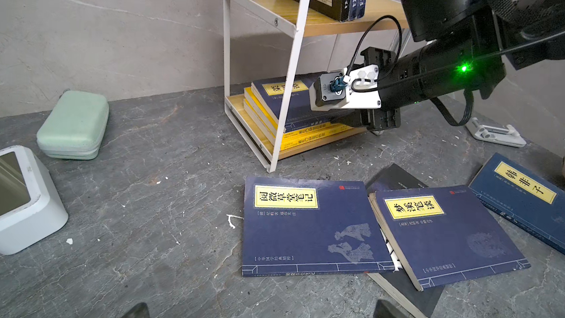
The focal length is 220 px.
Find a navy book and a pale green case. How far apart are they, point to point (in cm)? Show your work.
Navy book: pixel (310, 230), depth ~ 31.2 cm
Pale green case: pixel (72, 130), depth ~ 35.4 cm
Difference across the image ~ 39.3 cm
Depth difference = 35.4 - 31.2 = 4.2 cm
Distance = sqrt(difference across the image**2 + depth difference**2) = sqrt(39.3**2 + 4.2**2) = 39.5 cm
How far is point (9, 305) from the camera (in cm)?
23.7
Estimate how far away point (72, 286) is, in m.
0.255
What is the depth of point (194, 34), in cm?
50.5
